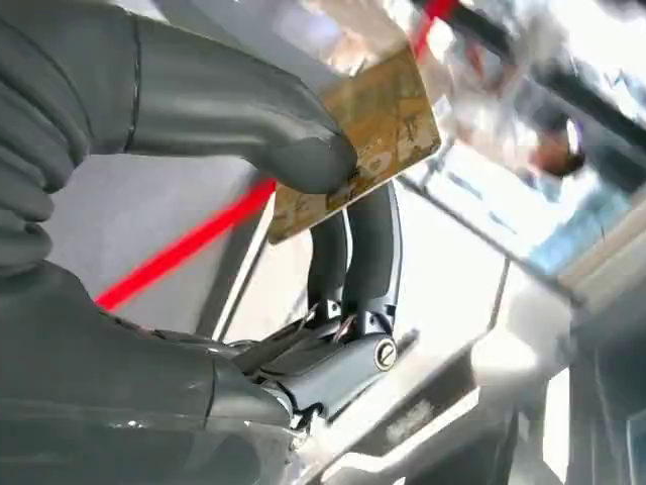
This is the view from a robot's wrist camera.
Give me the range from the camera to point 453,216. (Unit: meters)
It's about 4.17 m away.
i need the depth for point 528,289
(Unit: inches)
About 150 in from the camera.
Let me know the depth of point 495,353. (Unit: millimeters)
Somewhere near 3317 mm.
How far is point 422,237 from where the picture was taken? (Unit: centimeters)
Point 422,237 sits about 375 cm away.
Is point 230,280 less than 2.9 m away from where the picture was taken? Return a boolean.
false
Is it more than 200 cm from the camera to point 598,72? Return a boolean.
true
